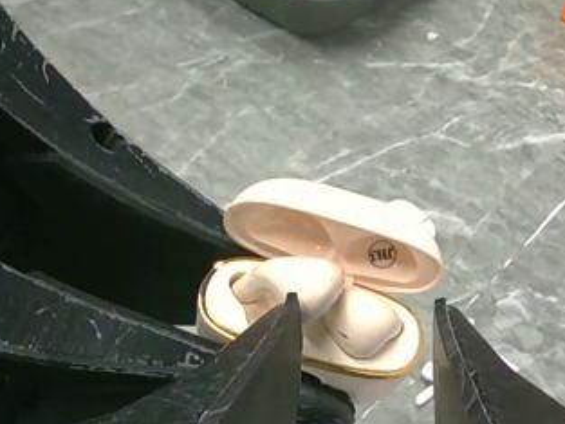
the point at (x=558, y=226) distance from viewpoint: 20.3 inches.
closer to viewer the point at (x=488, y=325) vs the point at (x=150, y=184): The point at (x=150, y=184).
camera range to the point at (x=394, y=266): 6.7 inches.
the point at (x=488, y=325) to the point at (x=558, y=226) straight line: 4.0 inches.
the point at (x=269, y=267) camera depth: 6.3 inches.
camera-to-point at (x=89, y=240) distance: 7.4 inches.
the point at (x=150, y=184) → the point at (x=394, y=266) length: 2.4 inches.
